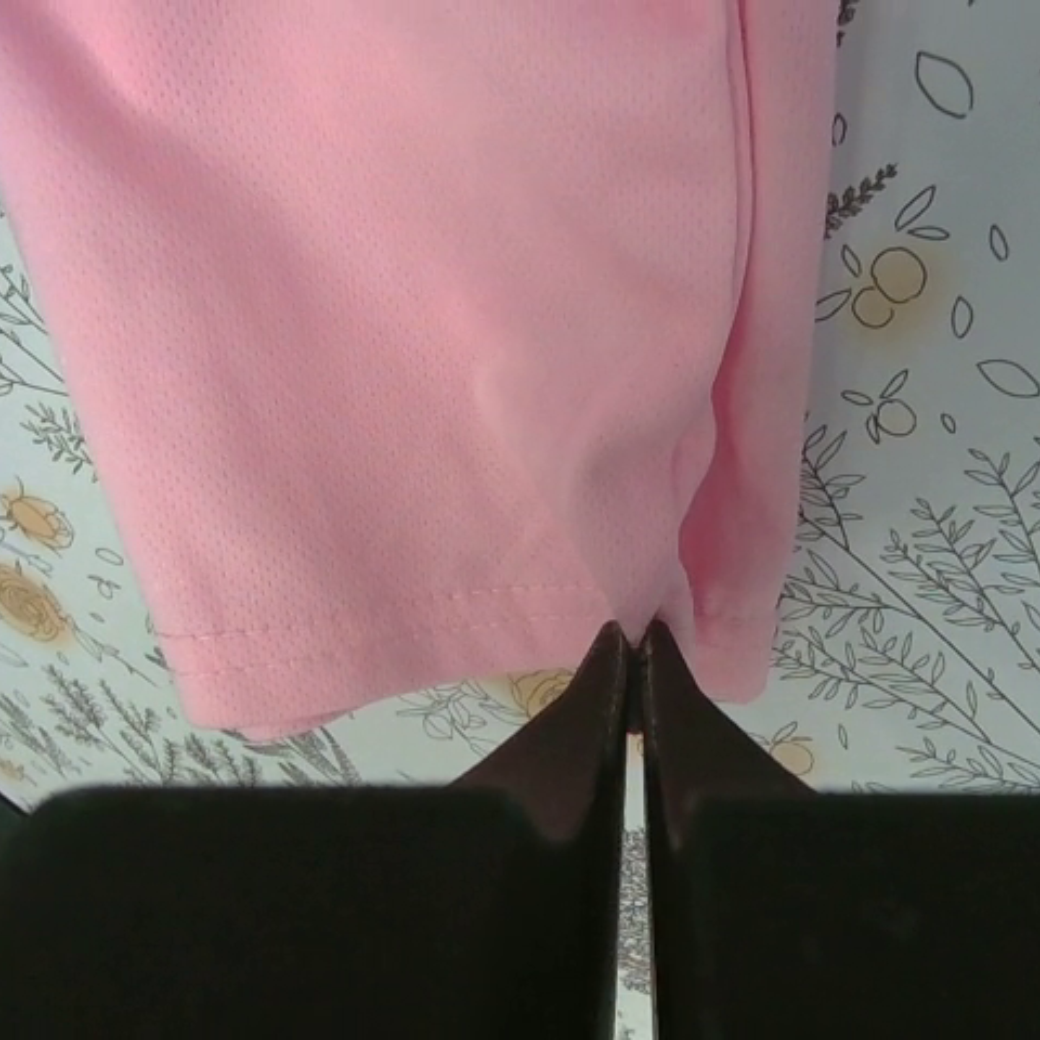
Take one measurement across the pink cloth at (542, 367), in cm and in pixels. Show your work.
Actual span ≈ 12.3 cm
Opposite edges: (66, 367), (807, 367)
Apparent span = 807 - 66 = 741 px
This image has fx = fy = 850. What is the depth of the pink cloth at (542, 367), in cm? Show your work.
Distance = focal length × actual span / apparent span = 850 × 12.3 / 741 = 14.1 cm
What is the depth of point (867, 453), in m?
0.149
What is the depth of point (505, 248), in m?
0.140
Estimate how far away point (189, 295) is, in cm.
13.8
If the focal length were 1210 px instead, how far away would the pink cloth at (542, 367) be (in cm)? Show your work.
Distance = focal length × actual span / apparent span = 1210 × 12.3 / 741 = 20.1 cm
